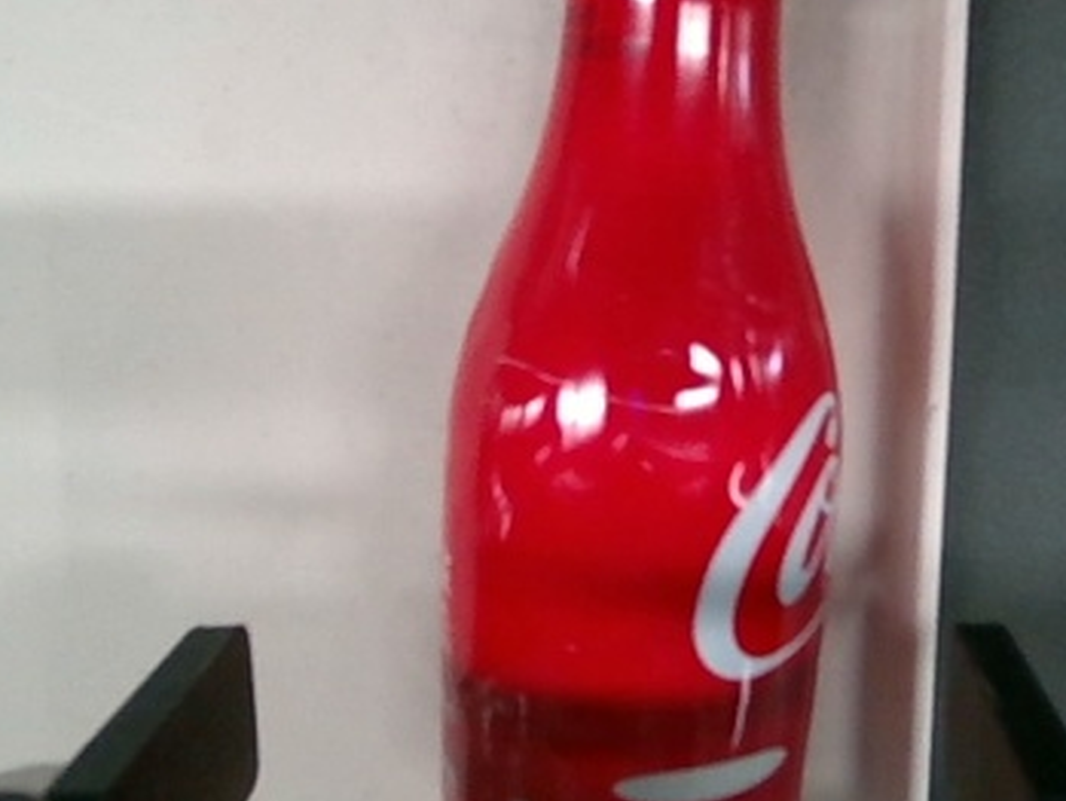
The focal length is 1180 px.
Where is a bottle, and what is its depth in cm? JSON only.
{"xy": [652, 518], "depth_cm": 13.7}
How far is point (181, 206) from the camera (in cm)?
19.2
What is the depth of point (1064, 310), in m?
0.19
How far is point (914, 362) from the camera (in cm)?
18.6
